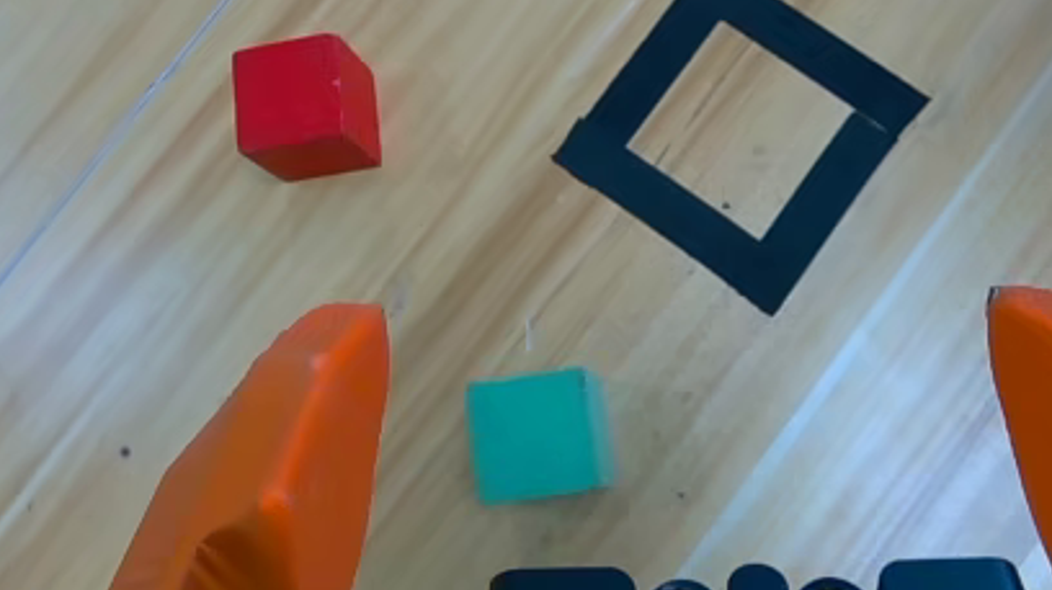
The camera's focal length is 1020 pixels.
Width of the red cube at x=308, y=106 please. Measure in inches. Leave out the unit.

2

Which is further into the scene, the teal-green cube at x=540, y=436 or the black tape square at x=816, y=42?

black tape square

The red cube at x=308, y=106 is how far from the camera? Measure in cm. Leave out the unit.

36

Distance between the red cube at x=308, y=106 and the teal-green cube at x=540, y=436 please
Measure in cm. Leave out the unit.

14

